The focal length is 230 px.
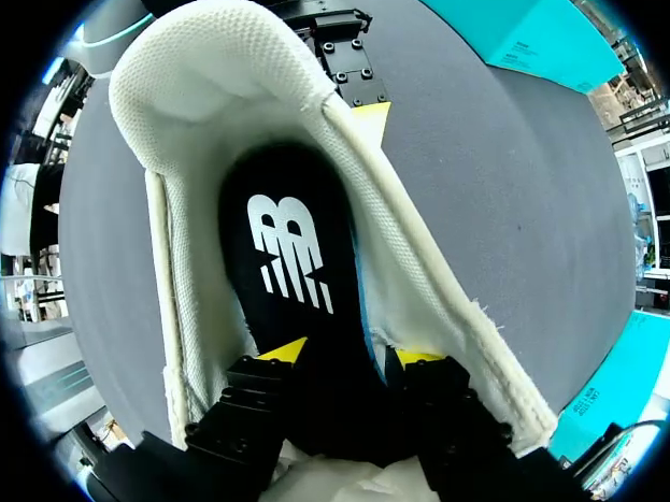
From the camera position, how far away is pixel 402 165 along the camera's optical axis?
132 mm

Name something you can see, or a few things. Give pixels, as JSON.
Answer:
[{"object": "black foam insole", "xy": [297, 262]}]

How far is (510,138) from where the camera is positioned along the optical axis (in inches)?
5.05

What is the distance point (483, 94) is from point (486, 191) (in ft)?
0.33

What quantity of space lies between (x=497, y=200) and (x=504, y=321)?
0.09 m

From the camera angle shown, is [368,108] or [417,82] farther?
[417,82]

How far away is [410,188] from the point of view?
13.1cm

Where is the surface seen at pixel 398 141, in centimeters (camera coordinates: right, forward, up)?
(4.1, 13.2, 7.2)

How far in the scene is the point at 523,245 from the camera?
0.13 metres

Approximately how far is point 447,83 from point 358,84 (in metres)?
0.12

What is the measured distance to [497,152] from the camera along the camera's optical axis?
12.9 centimetres

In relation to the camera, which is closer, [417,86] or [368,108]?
[368,108]

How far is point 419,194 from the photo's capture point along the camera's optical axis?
0.13 m

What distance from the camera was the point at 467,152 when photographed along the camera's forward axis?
0.13 m

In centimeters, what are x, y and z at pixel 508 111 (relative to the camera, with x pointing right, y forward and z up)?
(15.2, 12.8, 12.9)

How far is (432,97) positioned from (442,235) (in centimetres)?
10.9

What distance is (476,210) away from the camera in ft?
0.42
